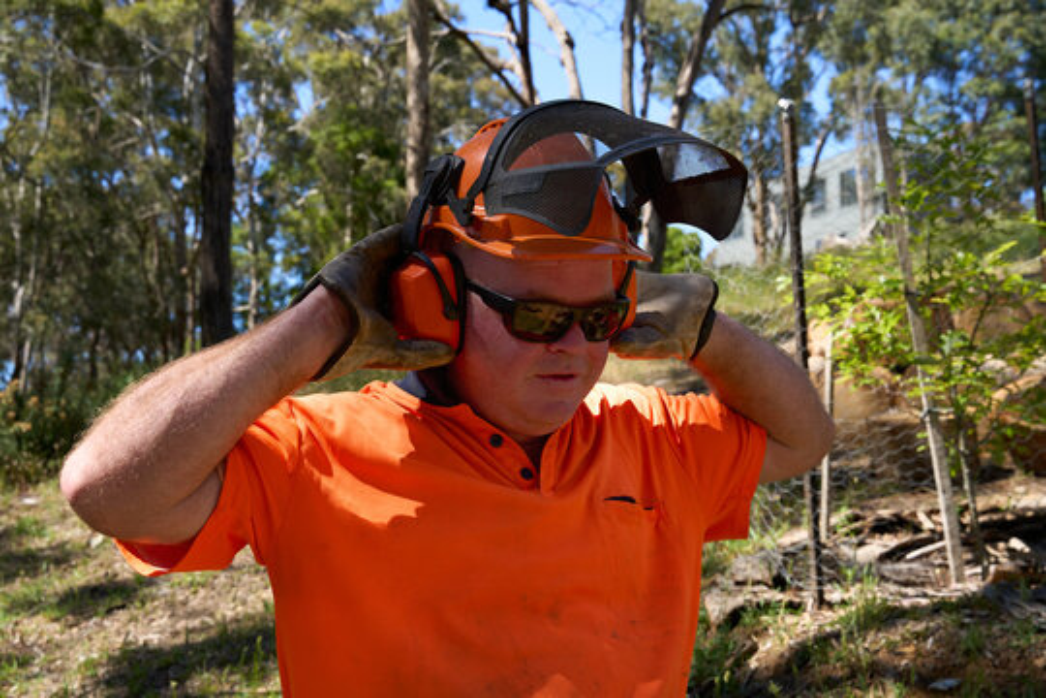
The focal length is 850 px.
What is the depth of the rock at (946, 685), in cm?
299.2
